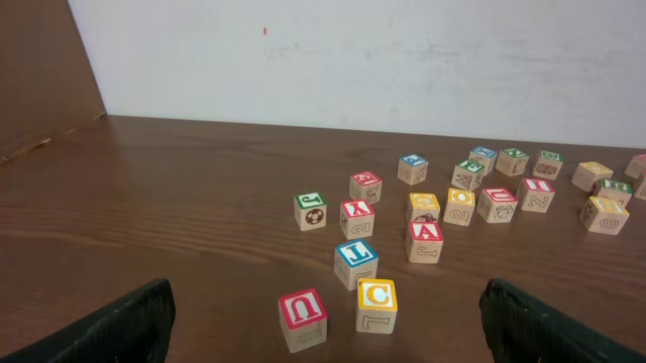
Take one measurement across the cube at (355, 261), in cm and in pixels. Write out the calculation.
Physical size ≈ 4.3 cm
Opposite edges: (335, 274), (373, 251)
Apparent size = √((373 − 335)² + (274 − 251)²) = 44 px
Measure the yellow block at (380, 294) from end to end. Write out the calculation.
Physical size ≈ 3.0 cm
Opposite edges: (357, 293), (394, 295)
Apparent size = √((394 − 357)² + (295 − 293)²) = 37 px
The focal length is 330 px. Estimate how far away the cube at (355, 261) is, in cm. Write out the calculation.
Distance from the camera = focal length × physical size ÷ apparent size = 330 × 4.3 ÷ 44 = 32.2 cm
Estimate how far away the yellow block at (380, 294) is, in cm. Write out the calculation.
Distance from the camera = focal length × physical size ÷ apparent size = 330 × 3.0 ÷ 37 = 26.8 cm
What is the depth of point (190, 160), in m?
0.510
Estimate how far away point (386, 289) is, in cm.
26.4
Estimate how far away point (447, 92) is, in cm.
56.6
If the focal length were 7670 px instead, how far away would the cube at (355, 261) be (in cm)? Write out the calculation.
Distance from the camera = focal length × physical size ÷ apparent size = 7670 × 4.3 ÷ 44 = 749.6 cm
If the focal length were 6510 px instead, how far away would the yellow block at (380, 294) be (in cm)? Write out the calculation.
Distance from the camera = focal length × physical size ÷ apparent size = 6510 × 3.0 ÷ 37 = 527.8 cm
